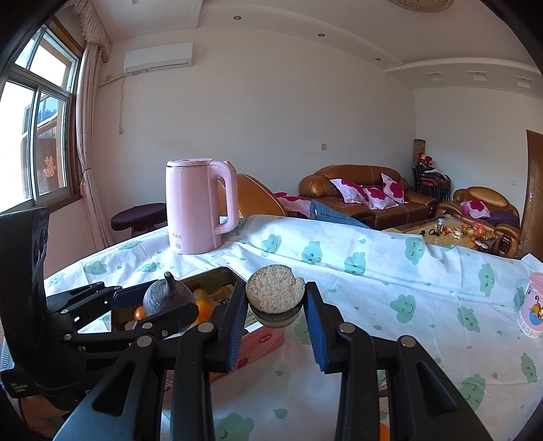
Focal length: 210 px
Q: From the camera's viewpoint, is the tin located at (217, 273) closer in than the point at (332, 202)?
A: Yes.
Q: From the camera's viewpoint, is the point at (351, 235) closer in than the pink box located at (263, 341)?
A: No.
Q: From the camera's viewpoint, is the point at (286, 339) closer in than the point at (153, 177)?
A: Yes.
